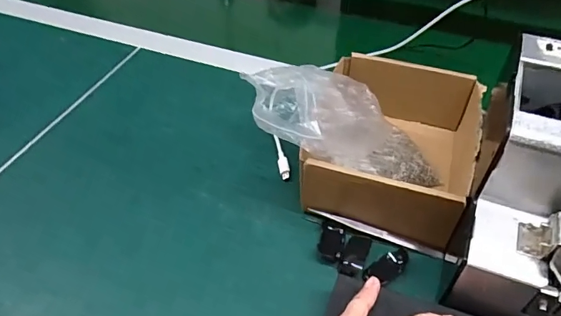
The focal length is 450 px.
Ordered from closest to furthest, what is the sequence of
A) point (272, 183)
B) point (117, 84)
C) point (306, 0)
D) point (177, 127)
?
point (272, 183)
point (177, 127)
point (117, 84)
point (306, 0)

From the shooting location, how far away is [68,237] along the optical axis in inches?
16.21

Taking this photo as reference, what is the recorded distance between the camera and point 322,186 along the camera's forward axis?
1.228ft

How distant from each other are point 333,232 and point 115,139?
0.848 feet

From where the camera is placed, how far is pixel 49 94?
30.05 inches

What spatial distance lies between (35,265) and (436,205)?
35.2 cm

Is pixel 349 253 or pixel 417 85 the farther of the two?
pixel 417 85

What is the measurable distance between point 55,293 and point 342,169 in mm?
261

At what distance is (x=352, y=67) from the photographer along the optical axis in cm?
47.8

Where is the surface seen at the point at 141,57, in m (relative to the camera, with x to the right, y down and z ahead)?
(-0.188, -0.137, 0.605)

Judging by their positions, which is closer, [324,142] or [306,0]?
[324,142]

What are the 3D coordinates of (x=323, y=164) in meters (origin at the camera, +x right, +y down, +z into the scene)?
(0.035, 0.005, 0.366)

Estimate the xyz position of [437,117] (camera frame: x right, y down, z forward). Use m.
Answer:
(0.172, -0.044, 0.489)

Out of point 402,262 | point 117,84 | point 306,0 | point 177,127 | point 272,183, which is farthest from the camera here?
point 306,0

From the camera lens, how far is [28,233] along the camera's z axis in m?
0.41

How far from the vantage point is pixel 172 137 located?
492 millimetres

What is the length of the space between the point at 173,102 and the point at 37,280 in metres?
0.25

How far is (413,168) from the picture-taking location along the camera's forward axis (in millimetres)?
424

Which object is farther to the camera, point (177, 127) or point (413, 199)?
point (177, 127)

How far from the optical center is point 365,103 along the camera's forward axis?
400 millimetres

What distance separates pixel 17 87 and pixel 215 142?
430 millimetres

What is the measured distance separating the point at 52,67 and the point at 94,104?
10.61 inches

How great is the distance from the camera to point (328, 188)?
37.6 cm
